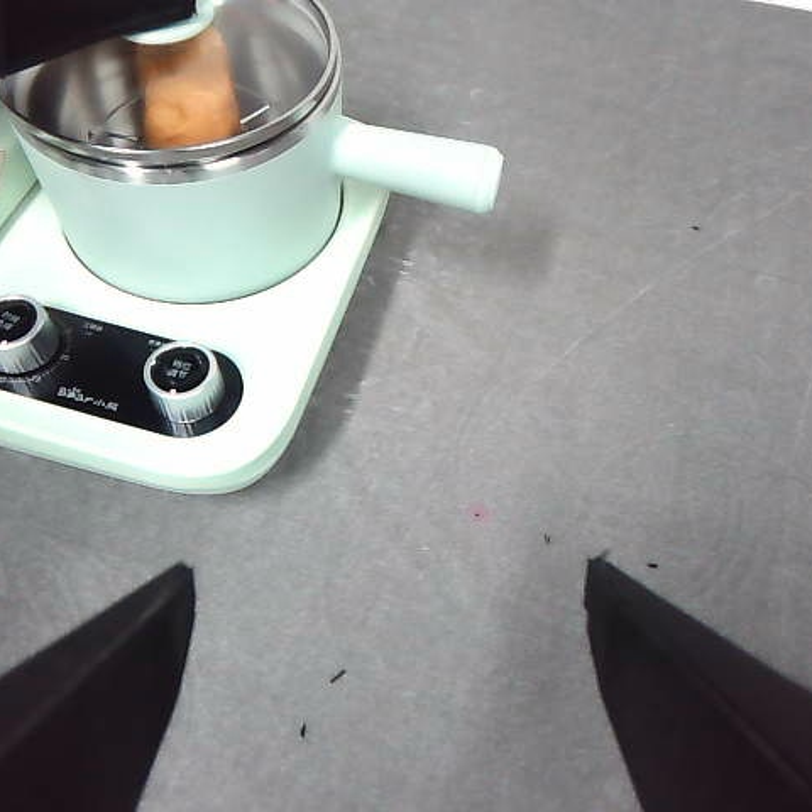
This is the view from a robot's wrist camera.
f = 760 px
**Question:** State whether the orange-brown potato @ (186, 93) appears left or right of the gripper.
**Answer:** left

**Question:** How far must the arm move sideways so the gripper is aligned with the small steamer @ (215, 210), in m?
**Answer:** left 0.078 m

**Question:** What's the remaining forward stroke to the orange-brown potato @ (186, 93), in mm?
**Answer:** roughly 274 mm

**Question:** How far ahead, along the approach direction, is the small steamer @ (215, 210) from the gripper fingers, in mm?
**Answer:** roughly 245 mm

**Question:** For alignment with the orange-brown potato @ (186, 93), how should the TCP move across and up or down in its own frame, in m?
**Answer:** left 0.093 m and up 0.077 m

